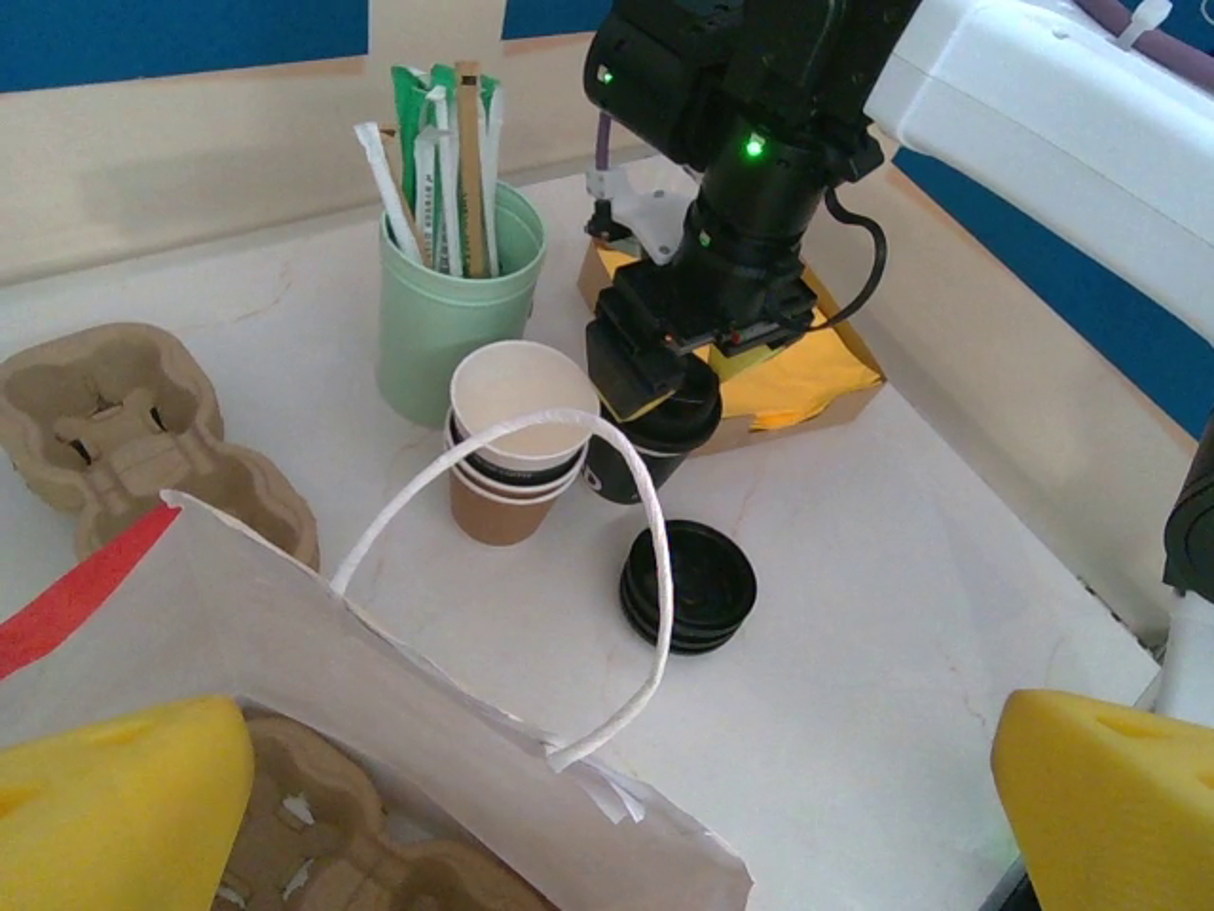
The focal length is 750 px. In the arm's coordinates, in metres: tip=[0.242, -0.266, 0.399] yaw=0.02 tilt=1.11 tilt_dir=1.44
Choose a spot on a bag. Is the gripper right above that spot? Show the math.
Bag: pixel (251, 636)
Where the gripper would land: below the image
Offset right in the image ~ -0.092 m
Offset up in the image ~ 0.096 m
Image right, in the arm's axes = (cos(yaw), sin(yaw)) = (cos(0.02), sin(0.02)) = (1.000, 0.020)
Image up, in the arm's axes = (-sin(yaw), cos(yaw)) = (-0.020, 1.000)
Move = offset right * image right + offset up * image up = -0.092 * (1.000, 0.020) + 0.096 * (-0.020, 1.000) = (-0.094, 0.094) m
Goal = tip + move = (0.242, -0.266) + (-0.094, 0.094) = (0.148, -0.172) m
Distance to move = sqrt((-0.094)**2 + 0.094**2) = 0.133 m
Lined up (within 0.02 m)? 0.133 >= 0.02, so no
